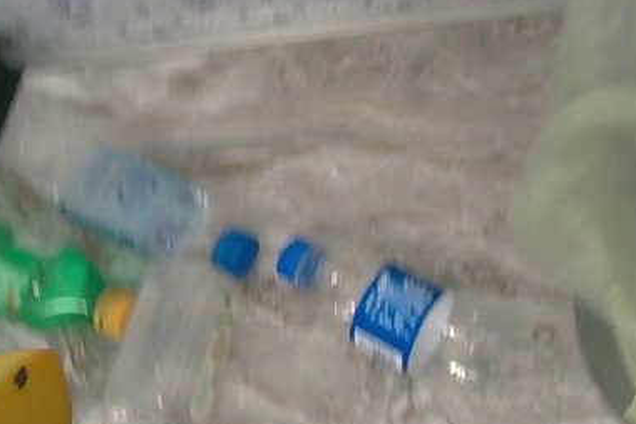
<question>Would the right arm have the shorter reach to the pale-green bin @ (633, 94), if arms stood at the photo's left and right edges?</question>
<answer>yes</answer>
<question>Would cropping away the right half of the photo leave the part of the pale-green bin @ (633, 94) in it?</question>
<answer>no</answer>
